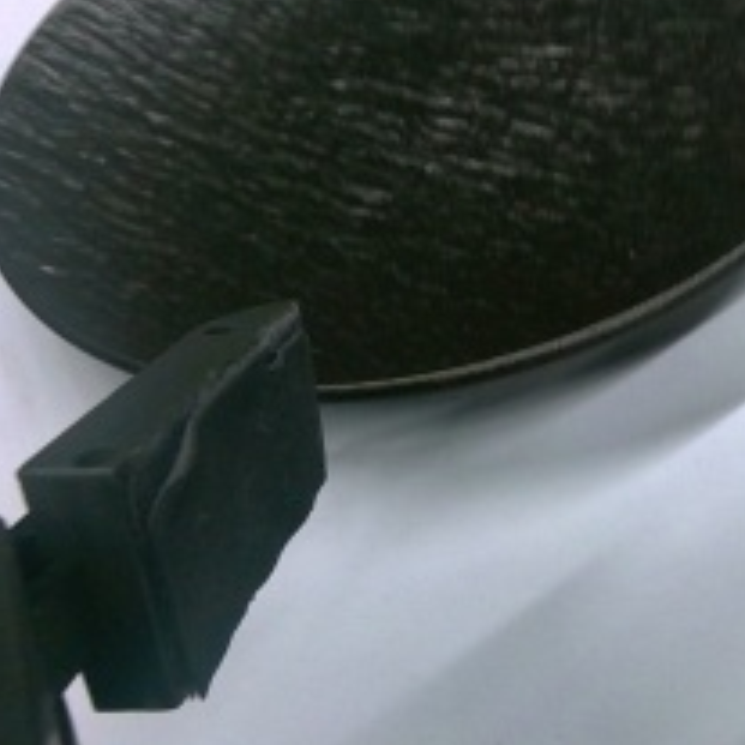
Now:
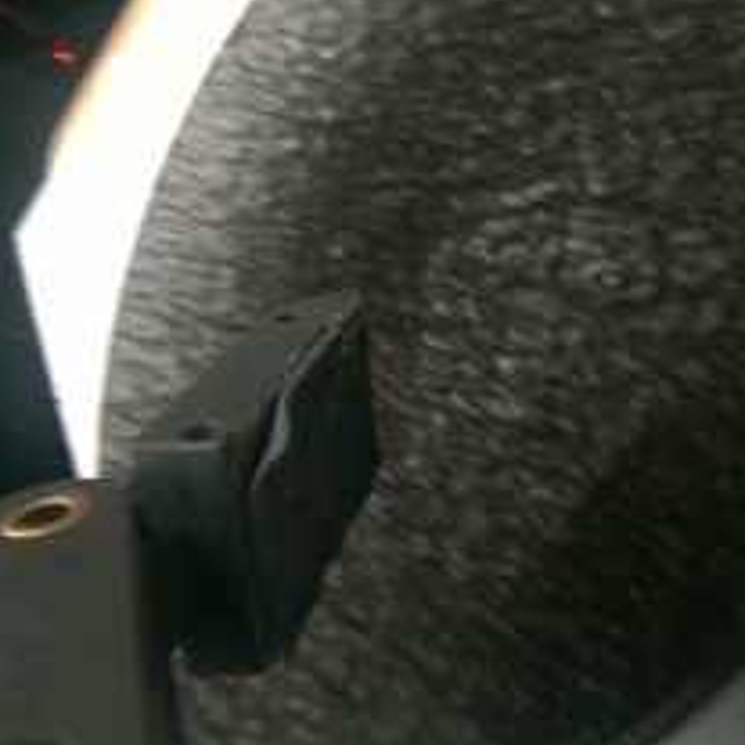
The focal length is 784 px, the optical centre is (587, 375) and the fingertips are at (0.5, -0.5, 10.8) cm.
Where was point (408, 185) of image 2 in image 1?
[420, 22]
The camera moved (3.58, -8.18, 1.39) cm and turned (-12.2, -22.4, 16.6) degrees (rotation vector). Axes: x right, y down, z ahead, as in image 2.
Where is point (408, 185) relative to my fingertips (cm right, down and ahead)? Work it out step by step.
In image 1: (420, 22)
Lens distortion: small
With the camera's turn undone = (420, 22) rotated by (12.2, 22.4, -16.6) degrees = (597, -160)
Parallax in y = -160 - 185 = -345 px
Pixels from centre = -160 - 375 = -535 px
Depth = (focal length * move down - pixels from centre * move ahead) / parallax = (784 * (-8.18) - (-535) * 1.39) / (-345) = (-6413.12 - (-743.65)) / (-345) = -5669.47 / (-345) = 16.4 cm
Right of the camera = (x - centre x) * depth / focal length = (408 - 587) * 16.4 / 784 = -3.7 cm
Down from the camera = (y - centre y) * depth / focal length = (185 - 375) * 16.4 / 784 = -4.0 cm
From the fingertips = (right, down, depth) - fingertips = (-3.7, -4.0, 16.4) - (0.5, -0.5, 10.8) = (-4.2, -3.5, 5.6) cm
Would the fingertips close on that exact spot? no
